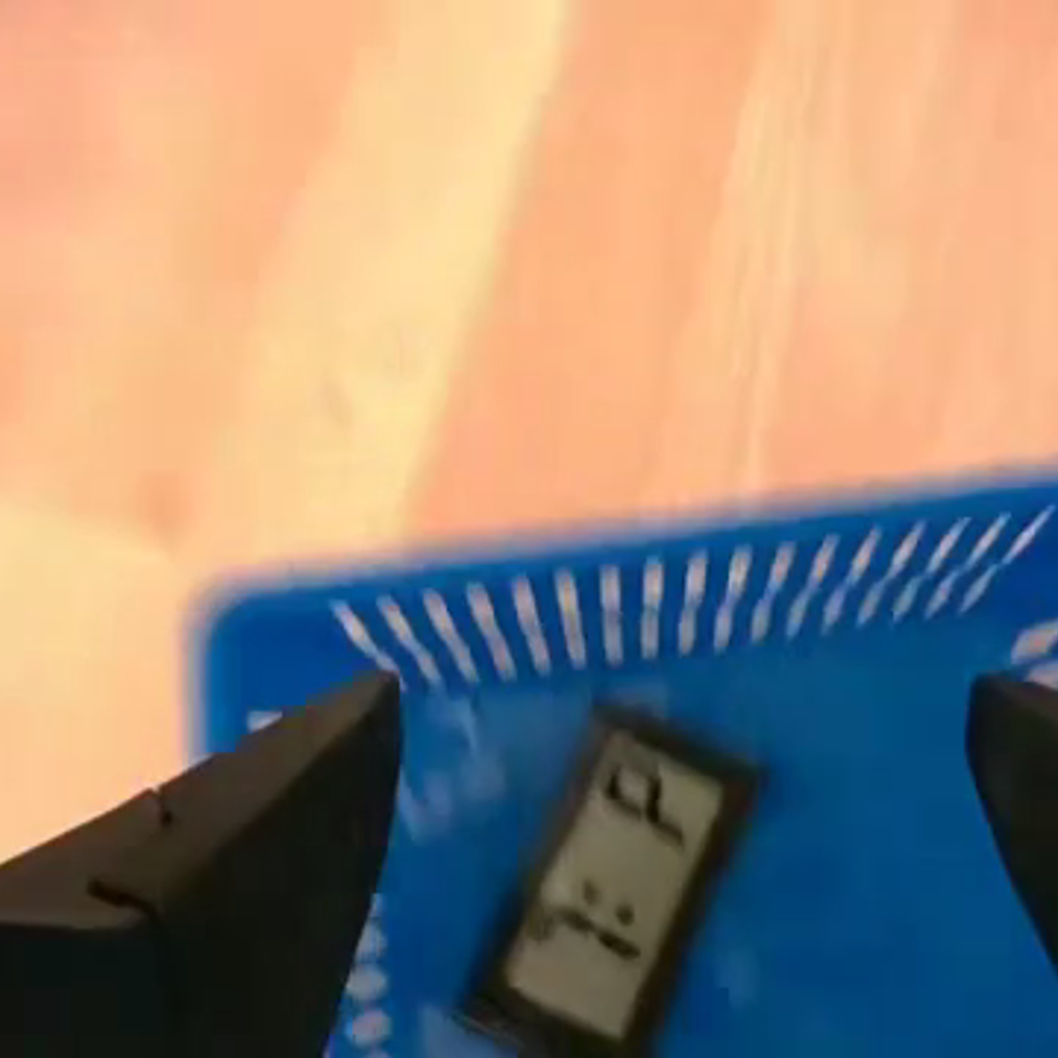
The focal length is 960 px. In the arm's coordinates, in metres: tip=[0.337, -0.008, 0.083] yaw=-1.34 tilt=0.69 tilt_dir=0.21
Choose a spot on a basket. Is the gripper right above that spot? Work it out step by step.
Basket: at (800, 627)
Spot straight below the gripper: (644, 772)
Gap right in the picture ≈ 0.032 m
Gap up in the picture ≈ 0.028 m
Picture right, in the arm's axes = (cos(yaw), sin(yaw)) = (cos(-1.34), sin(-1.34)) = (0.229, -0.973)
Picture up, in the arm's axes = (-sin(yaw), cos(yaw)) = (0.973, 0.229)
Move = gap right · picture right + gap up · picture up = 0.032 · (0.229, -0.973) + 0.028 · (0.973, 0.229) = (0.035, -0.025) m
Target = tip + move = (0.337, -0.008) + (0.035, -0.025) = (0.372, -0.033) m
Distance to move = √(0.035² + (-0.025)²) = 0.043 m
Lined up (within 0.02 m)? 0.043 ≥ 0.02, so no
